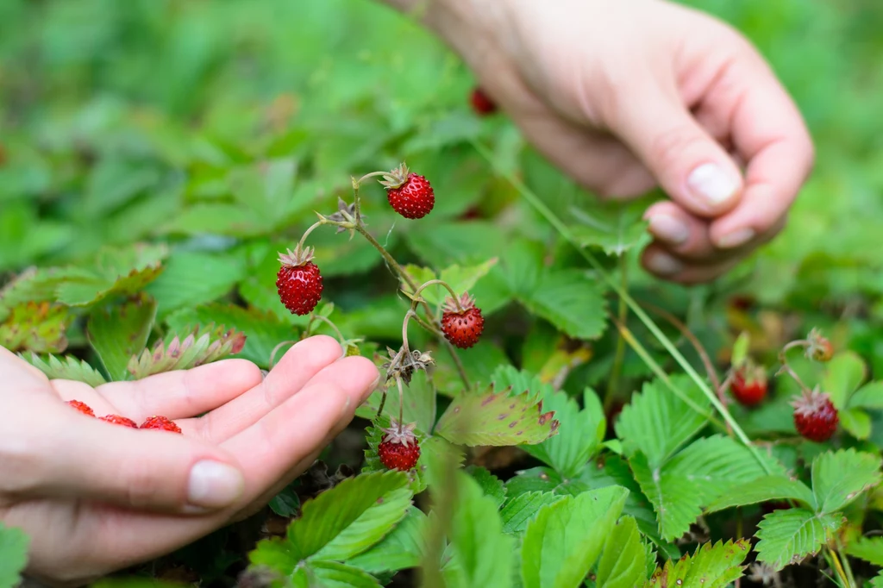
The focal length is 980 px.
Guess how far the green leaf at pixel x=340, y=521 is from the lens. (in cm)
20.5 cm
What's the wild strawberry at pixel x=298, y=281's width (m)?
0.010 m
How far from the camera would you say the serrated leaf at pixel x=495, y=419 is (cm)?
22.7 cm
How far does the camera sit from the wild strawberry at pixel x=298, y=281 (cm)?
21.9 cm
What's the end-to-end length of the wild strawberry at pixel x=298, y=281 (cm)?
1.5 cm
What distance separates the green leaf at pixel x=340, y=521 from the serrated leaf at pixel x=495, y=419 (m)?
0.044 m
